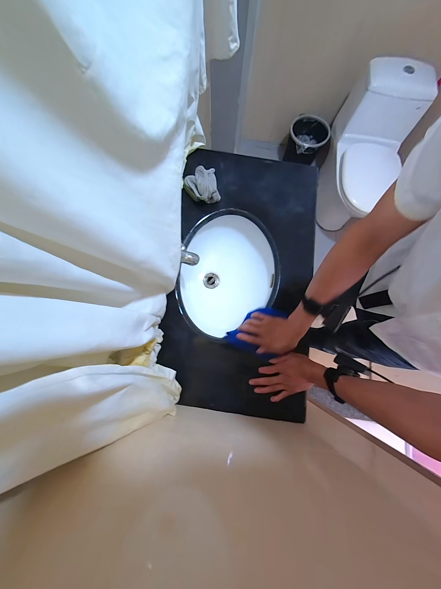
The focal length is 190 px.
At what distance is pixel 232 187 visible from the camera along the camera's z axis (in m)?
0.670

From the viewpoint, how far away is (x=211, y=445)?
1.756 ft

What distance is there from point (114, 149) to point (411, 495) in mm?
850

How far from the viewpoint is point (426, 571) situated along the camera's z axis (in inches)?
13.03

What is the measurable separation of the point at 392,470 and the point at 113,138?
85.2cm

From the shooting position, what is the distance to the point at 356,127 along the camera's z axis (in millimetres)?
1139

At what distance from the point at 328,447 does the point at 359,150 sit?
1612 millimetres

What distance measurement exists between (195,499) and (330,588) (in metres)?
0.249

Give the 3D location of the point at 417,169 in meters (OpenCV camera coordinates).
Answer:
(0.213, -0.135, 0.210)

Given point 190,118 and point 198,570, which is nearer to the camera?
point 198,570

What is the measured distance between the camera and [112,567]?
0.275 metres

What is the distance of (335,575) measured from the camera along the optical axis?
314 mm

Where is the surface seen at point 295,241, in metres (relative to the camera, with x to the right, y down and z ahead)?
(0.258, -0.182, 0.668)

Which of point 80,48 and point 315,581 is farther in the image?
point 315,581

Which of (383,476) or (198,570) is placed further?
(383,476)

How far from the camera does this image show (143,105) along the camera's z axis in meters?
0.234

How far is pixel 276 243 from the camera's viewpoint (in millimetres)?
673

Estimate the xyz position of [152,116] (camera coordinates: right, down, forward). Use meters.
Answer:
(-0.088, -0.228, 0.249)

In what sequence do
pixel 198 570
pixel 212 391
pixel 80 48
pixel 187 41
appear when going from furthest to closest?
pixel 212 391
pixel 198 570
pixel 187 41
pixel 80 48

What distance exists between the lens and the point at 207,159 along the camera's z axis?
0.704 meters

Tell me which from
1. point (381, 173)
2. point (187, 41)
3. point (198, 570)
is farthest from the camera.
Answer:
point (381, 173)

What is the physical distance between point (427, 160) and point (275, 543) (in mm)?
607

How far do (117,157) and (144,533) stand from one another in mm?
577
